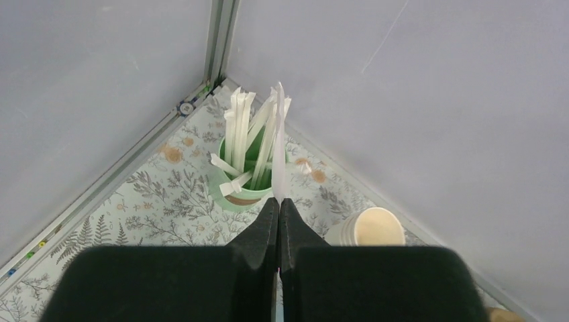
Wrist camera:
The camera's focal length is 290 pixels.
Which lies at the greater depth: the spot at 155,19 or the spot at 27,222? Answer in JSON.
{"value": "spot at 27,222"}
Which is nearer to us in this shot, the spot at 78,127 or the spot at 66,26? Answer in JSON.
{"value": "spot at 66,26"}
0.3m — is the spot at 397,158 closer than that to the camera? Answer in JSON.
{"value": false}
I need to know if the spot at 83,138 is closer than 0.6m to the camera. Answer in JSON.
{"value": true}
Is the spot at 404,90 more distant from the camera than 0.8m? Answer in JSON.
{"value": false}
